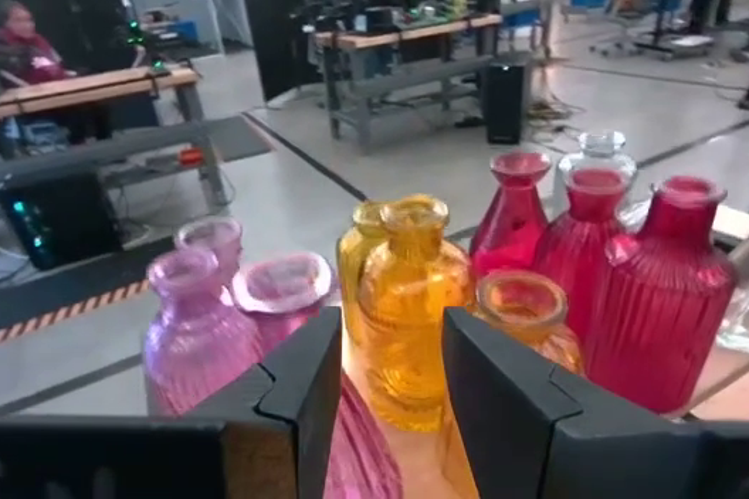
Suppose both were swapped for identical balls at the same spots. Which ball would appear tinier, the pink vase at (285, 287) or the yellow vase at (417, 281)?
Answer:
The yellow vase.
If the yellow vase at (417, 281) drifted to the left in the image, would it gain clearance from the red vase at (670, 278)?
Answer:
Yes.
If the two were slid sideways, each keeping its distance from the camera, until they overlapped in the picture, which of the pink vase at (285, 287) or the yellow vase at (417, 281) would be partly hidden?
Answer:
The yellow vase.
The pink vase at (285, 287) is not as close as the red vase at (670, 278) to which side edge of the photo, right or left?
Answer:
Right.
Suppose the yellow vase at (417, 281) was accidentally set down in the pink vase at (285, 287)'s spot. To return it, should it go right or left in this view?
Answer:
Right.
